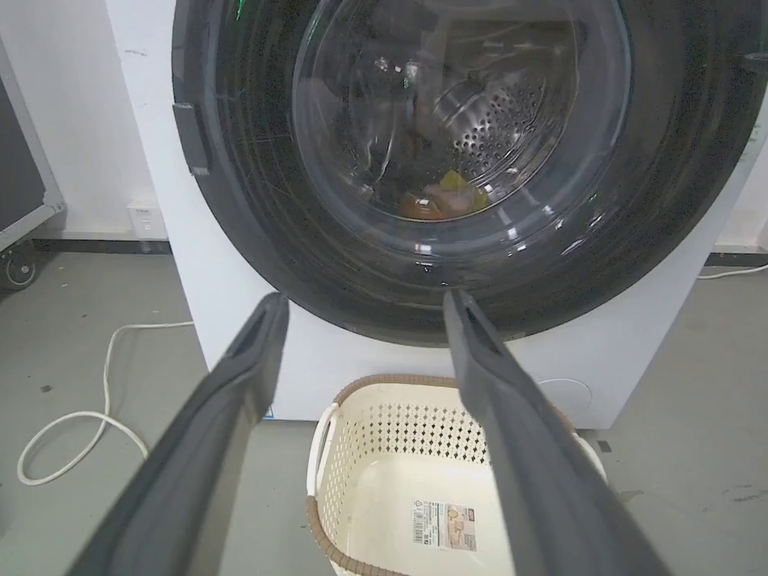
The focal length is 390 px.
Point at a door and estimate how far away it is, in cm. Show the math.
Position in the image: (246, 199)
Opposite edges: (191, 174), (730, 174)
Size in the image = 730 - 191 = 539 px
Actual size ~ 47.9 cm
Depth = focal length * actual size / size in the image = 390 * 47.9 / 539 = 34.7 cm
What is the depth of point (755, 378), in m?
0.718
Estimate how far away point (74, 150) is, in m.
0.947
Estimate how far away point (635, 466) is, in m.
0.583
